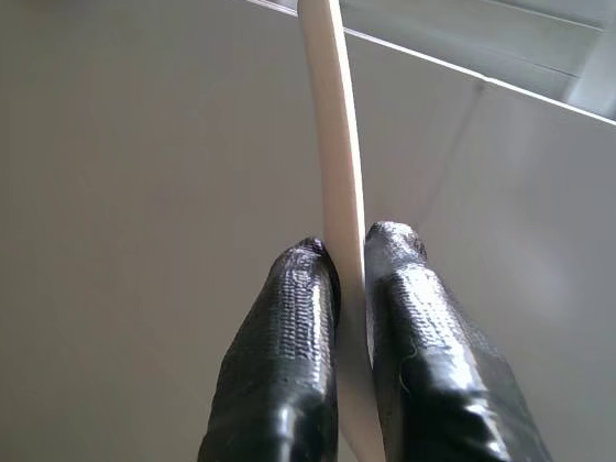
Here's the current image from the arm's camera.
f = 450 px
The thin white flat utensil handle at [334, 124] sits 9.2 centimetres from the camera.
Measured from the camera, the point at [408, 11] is 27.4 centimetres away.
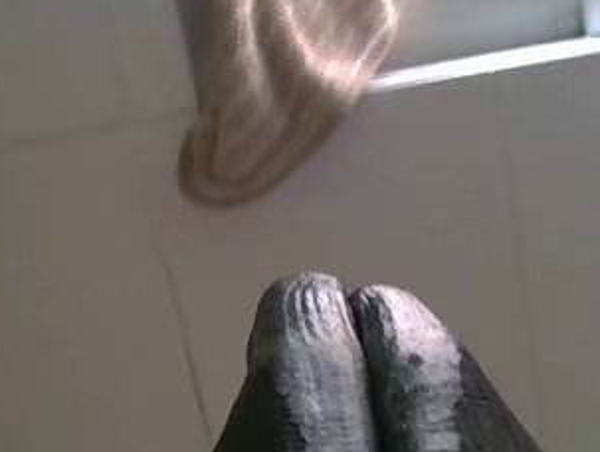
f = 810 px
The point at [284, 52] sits 38.7 centimetres from the camera.
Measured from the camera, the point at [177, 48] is 42.2 centimetres away.
